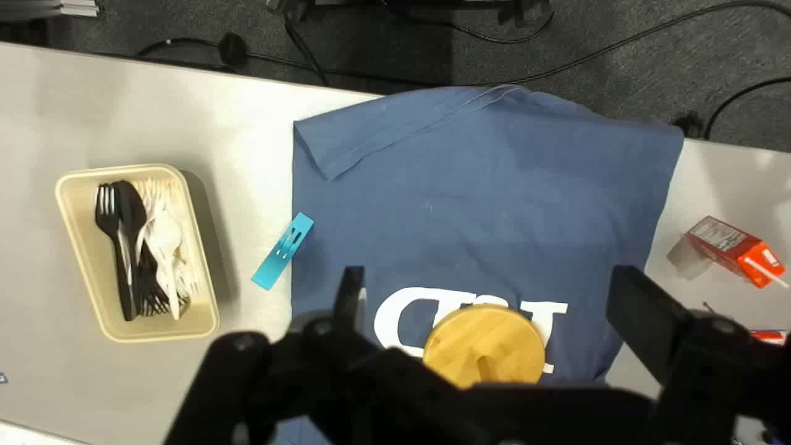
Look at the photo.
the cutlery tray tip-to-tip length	22.7 centimeters.
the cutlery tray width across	15.6 centimeters.
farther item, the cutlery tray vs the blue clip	The cutlery tray.
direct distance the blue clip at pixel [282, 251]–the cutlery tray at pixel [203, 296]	16.8 centimeters.
